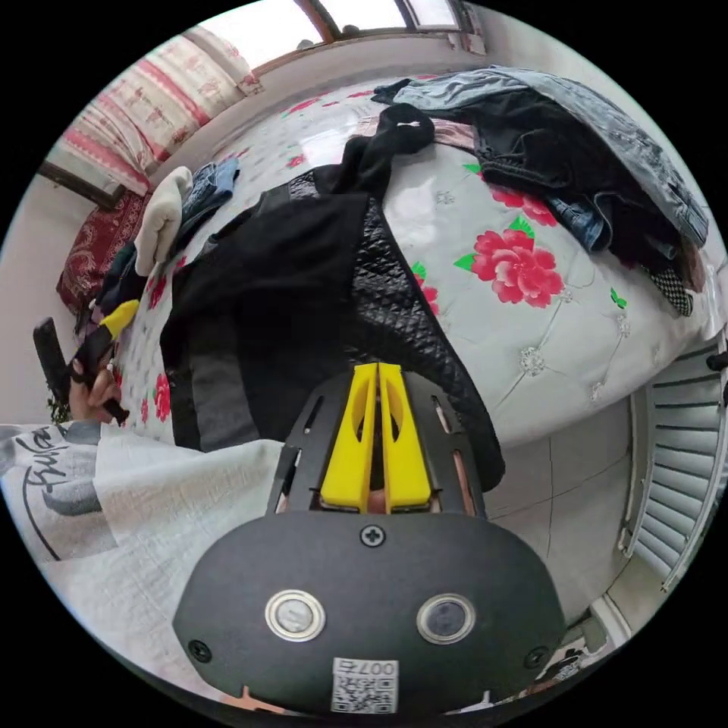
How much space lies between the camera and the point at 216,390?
0.959ft

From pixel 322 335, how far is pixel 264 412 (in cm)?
13.1

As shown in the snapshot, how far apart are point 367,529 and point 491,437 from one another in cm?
20.1

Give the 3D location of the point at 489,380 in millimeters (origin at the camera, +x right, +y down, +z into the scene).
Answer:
(139, 10, 213)

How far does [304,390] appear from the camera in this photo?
0.257 meters

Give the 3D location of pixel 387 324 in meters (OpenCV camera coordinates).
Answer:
(0.026, -0.054, 0.238)

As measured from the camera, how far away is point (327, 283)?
269 mm

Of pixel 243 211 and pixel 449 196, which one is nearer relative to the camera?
pixel 449 196

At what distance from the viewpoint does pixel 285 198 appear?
1.116 ft

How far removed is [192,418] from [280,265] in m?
0.311

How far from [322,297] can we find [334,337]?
6.0cm

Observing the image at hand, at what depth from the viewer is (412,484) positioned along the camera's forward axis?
2.43 inches

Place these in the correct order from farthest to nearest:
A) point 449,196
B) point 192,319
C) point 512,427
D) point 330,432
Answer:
point 192,319
point 449,196
point 512,427
point 330,432

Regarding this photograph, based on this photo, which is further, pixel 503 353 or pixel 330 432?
pixel 503 353

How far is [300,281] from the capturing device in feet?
0.907

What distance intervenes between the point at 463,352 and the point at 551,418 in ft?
0.453

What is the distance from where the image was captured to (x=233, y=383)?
11.23 inches

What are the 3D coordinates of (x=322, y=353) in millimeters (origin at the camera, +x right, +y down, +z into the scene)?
(-53, -22, 258)

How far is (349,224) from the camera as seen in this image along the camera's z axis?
0.270 metres

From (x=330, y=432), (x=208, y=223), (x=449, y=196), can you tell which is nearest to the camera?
(x=330, y=432)

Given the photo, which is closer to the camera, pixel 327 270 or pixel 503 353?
pixel 503 353

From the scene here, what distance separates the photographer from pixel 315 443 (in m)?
0.076
